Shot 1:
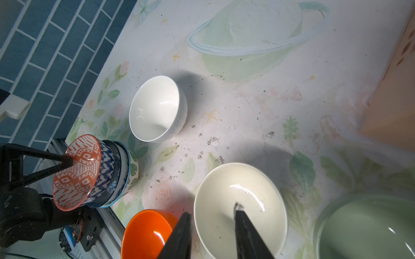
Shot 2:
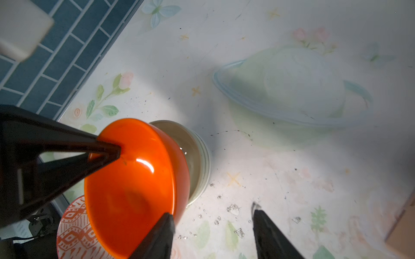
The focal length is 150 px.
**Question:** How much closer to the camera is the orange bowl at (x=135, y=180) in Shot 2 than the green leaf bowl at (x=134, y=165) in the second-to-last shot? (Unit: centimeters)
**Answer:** 12.4

